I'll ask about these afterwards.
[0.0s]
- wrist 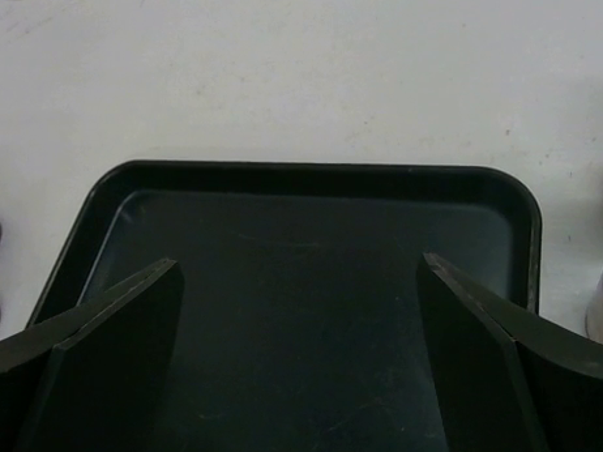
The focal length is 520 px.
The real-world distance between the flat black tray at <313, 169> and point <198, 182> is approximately 4.0 inches.
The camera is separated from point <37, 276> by 17.1 inches.
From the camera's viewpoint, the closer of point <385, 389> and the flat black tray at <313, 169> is point <385, 389>.
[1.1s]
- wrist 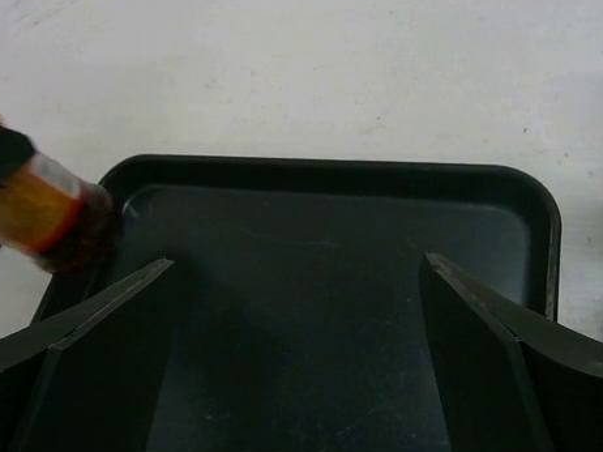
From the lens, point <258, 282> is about 13.8 inches away.
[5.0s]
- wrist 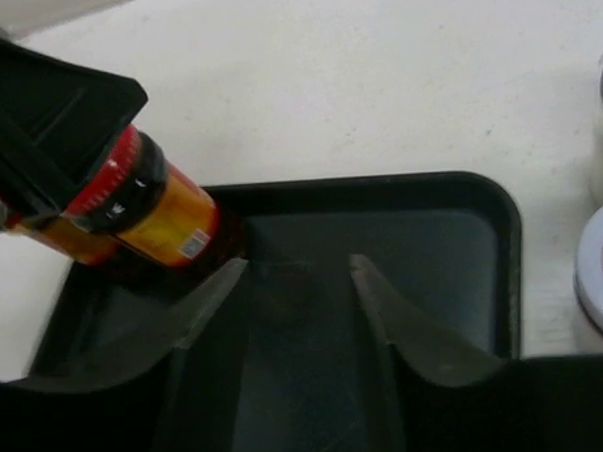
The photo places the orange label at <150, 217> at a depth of 12.0 inches.
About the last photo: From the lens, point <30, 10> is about 29.2 inches away.
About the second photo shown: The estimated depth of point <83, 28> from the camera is 23.2 inches.
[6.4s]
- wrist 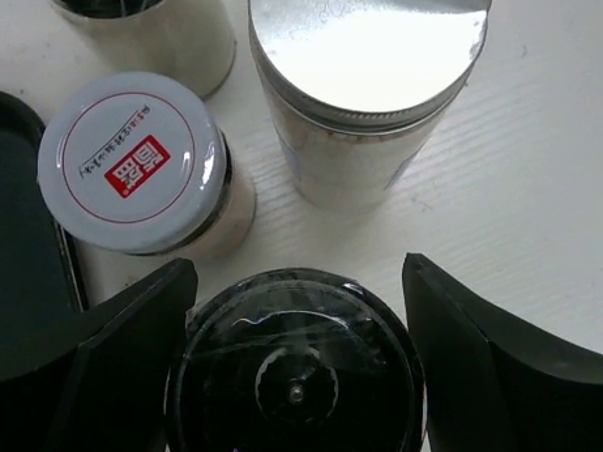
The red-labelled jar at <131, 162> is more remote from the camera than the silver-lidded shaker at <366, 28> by 2.1 inches.
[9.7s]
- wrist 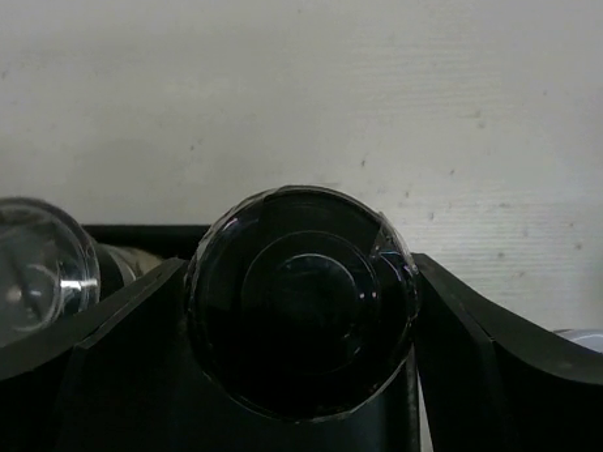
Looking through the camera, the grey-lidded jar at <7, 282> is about 6.4 inches away.
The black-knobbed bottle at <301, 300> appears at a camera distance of 4.7 inches.
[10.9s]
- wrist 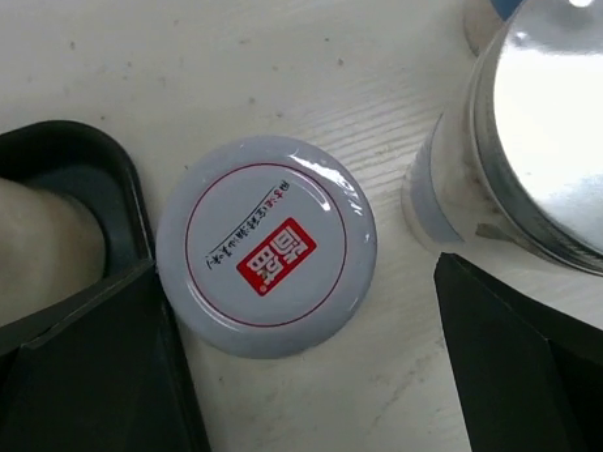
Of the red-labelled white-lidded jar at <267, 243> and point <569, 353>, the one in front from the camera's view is point <569, 353>.
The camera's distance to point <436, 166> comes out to 5.4 inches.
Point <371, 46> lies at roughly 9.3 inches from the camera.
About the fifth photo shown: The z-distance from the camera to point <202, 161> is 12.2 inches.
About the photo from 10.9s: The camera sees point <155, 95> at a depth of 9.6 inches.
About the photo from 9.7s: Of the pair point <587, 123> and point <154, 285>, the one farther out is point <587, 123>.
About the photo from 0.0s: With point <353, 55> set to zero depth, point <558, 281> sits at -5.3 inches.
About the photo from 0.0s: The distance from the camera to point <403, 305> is 12.4 inches.
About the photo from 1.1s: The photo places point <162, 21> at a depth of 21.2 inches.
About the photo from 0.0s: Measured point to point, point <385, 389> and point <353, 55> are 10.6 inches apart.
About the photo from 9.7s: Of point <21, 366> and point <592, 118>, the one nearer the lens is point <21, 366>.
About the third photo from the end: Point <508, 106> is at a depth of 10.4 inches.
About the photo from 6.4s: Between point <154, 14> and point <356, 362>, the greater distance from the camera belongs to point <154, 14>.
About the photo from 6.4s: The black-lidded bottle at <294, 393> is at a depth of 4.2 inches.
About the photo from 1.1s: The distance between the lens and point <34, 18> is 25.4 inches.
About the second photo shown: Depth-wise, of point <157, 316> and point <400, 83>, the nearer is point <157, 316>.
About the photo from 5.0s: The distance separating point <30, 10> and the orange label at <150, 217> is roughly 24.3 inches.
